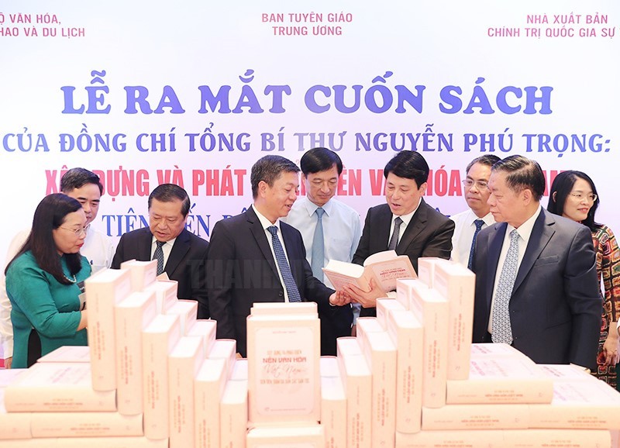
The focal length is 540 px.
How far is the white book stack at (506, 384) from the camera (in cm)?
143.8
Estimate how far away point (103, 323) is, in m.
1.368
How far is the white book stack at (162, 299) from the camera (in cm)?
165.2
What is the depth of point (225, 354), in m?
1.652
